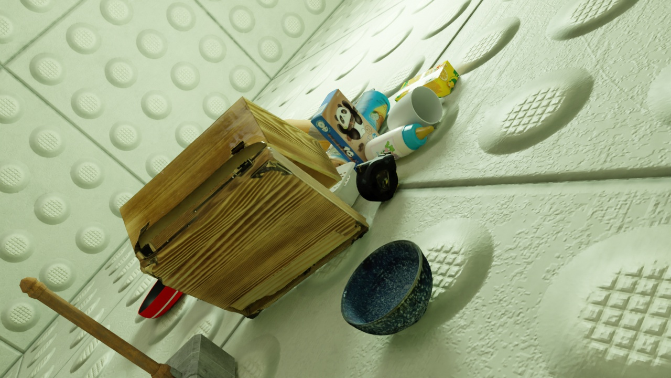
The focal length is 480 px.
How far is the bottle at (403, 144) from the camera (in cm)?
84.3
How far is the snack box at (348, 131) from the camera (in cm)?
90.6
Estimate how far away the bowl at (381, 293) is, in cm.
53.9
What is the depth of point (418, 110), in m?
0.845
